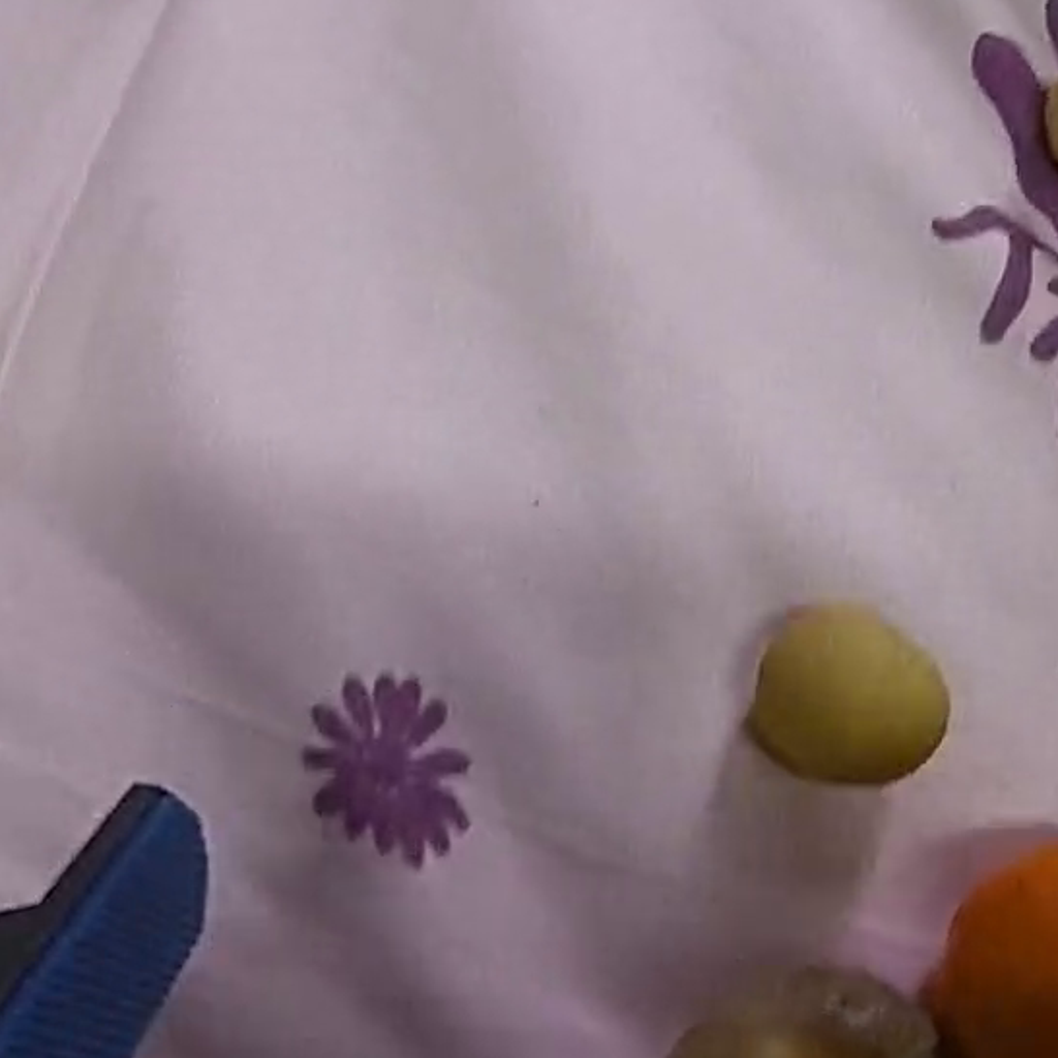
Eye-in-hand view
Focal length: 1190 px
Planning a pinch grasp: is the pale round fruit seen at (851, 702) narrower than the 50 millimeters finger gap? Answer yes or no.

Yes.

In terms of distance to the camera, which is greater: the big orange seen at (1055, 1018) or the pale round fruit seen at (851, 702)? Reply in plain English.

For the big orange seen at (1055, 1018) versus the pale round fruit seen at (851, 702), the deeper object is the pale round fruit.

